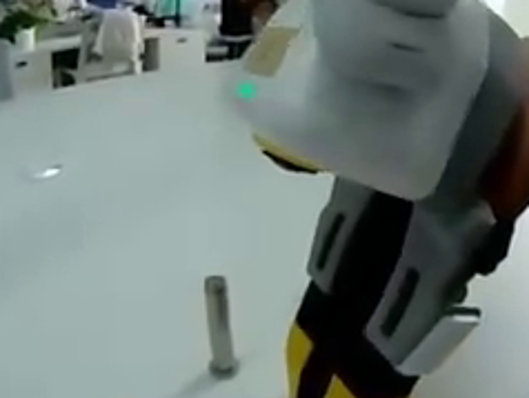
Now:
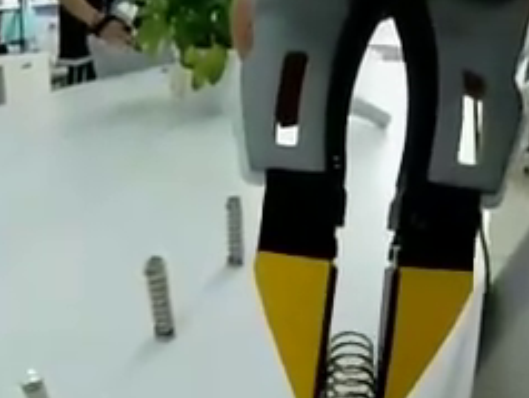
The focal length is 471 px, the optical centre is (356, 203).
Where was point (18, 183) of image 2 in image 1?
[184, 137]
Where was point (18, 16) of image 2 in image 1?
out of view
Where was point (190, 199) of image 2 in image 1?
hidden
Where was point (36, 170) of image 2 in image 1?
[202, 128]
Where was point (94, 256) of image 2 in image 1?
[263, 206]
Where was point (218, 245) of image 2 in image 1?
hidden
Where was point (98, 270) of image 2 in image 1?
[268, 218]
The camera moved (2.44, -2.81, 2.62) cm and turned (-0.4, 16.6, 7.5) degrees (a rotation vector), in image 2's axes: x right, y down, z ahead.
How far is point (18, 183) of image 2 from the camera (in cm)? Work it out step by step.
Match in image 1: (184, 137)
Lens distortion: too large to triangulate
Depth by eye ~ 51.6 cm
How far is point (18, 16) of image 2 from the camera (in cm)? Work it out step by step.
Match in image 1: out of view, so can't triangulate
Depth by eye ~ 306.2 cm
